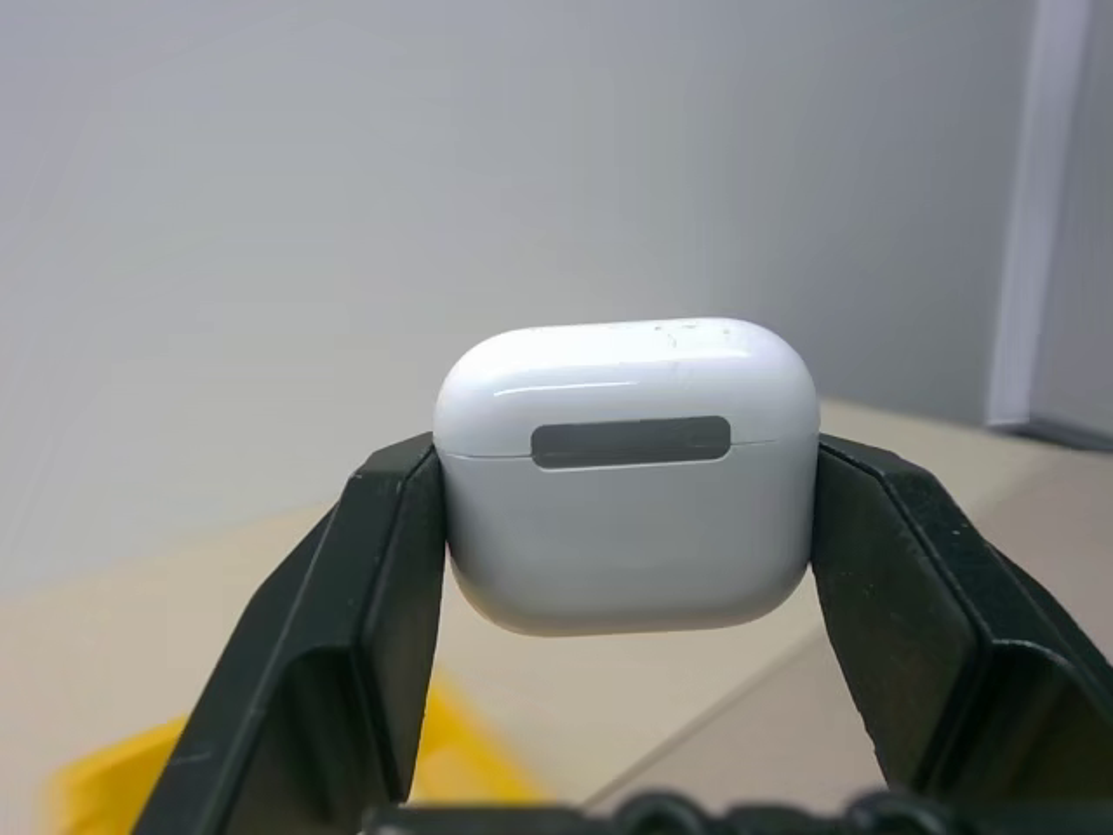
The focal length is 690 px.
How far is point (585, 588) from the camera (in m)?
0.089
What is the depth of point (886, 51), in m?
0.833
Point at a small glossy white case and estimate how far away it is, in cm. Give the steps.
Position in the image: (628, 461)
Opposite edges: (446, 486), (814, 467)
Size in the image = √((814 − 446)² + (486 − 467)²) = 368 px
Actual size ≈ 4.7 cm
Distance from the camera = focal length × actual size ÷ size in the image = 690 × 4.7 ÷ 368 = 8.8 cm
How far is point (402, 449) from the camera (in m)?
0.092
